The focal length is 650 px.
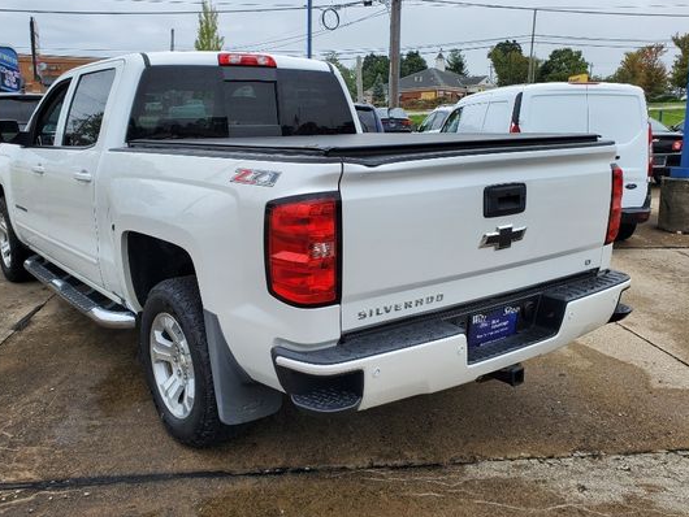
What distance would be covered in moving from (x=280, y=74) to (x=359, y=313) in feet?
7.96

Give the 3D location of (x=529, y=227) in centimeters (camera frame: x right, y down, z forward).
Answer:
(84, -14, 298)

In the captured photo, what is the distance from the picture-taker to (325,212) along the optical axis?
90.8 inches

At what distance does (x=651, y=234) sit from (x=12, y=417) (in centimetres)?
833

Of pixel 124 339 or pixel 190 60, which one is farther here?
pixel 124 339

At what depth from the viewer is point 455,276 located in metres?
2.75

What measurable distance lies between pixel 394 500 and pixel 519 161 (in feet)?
5.23

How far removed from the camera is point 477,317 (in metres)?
2.89

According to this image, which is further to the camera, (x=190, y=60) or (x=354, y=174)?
(x=190, y=60)

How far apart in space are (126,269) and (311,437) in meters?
1.36

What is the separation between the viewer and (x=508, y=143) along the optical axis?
9.72 feet

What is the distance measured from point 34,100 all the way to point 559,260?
1049cm

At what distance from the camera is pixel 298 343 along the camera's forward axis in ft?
7.93

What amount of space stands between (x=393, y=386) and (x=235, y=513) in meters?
0.93

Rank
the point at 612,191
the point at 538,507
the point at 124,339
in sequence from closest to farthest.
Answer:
1. the point at 538,507
2. the point at 612,191
3. the point at 124,339

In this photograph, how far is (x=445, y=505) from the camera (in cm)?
285

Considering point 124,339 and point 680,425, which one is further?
point 124,339

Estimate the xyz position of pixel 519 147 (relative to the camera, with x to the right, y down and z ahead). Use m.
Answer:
(0.79, -0.50, 2.95)

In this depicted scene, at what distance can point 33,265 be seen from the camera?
5.36m

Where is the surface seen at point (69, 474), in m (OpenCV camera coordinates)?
(-1.30, 1.02, 3.03)

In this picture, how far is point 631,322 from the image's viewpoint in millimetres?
5372

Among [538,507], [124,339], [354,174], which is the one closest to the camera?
[354,174]

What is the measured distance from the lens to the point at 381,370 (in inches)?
95.1
